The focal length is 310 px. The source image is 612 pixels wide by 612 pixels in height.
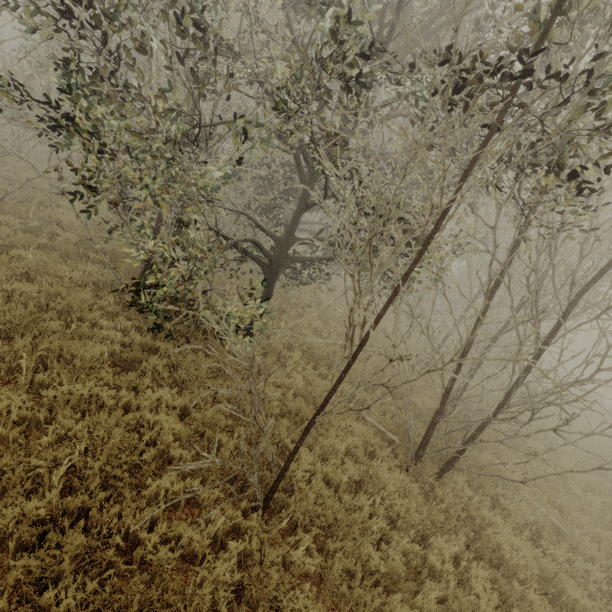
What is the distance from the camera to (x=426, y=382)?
12.2m

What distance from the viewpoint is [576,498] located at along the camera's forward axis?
28.2ft

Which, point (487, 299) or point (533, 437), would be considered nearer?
point (487, 299)

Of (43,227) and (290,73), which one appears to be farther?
(43,227)

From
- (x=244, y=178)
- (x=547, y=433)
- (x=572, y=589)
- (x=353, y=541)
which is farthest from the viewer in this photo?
(x=547, y=433)

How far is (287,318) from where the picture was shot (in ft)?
35.1

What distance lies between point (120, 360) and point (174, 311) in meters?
1.83

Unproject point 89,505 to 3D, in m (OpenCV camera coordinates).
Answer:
(-2.47, 2.28, 3.49)

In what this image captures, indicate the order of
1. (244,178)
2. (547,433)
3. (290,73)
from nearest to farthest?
(290,73)
(244,178)
(547,433)

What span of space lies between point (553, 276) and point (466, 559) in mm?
5117

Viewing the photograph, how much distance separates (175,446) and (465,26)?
11.6m

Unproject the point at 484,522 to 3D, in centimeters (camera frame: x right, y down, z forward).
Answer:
(343, 416, 588)

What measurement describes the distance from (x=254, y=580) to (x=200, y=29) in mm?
6679

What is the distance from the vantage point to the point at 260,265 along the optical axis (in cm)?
820

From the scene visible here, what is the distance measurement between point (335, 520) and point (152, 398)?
3.35 m

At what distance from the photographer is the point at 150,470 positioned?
4031 millimetres

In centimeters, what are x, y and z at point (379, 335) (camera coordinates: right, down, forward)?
(327, 130, 1366)

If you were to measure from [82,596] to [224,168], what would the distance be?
15.8 ft

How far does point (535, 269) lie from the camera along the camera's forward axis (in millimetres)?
5590

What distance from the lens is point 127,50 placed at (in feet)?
13.9

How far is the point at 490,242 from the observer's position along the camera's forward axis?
16.7 m

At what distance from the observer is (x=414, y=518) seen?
505cm

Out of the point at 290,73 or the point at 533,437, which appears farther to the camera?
the point at 533,437
